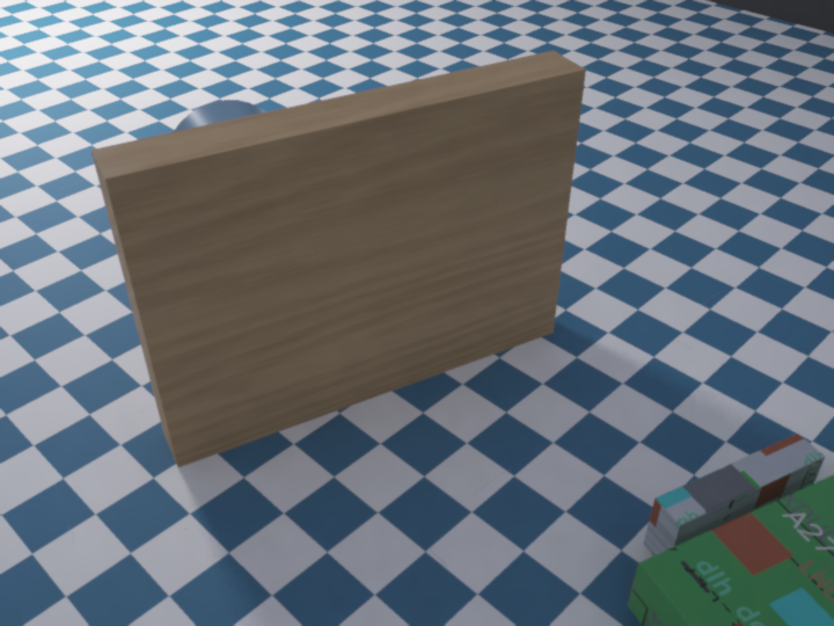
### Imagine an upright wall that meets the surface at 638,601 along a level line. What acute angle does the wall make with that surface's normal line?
90°.

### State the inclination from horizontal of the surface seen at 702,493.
0°.

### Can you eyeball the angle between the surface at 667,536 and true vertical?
0°.

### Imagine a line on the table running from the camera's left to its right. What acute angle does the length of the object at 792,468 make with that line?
27°.

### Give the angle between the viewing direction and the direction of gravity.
52°.

